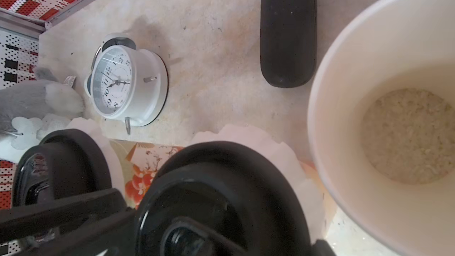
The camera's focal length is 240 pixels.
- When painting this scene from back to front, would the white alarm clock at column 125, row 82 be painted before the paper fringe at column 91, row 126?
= yes
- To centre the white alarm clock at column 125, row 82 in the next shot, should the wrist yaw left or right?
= left
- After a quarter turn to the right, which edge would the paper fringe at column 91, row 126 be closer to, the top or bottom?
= top
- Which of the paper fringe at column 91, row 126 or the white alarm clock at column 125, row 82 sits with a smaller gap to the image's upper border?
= the white alarm clock
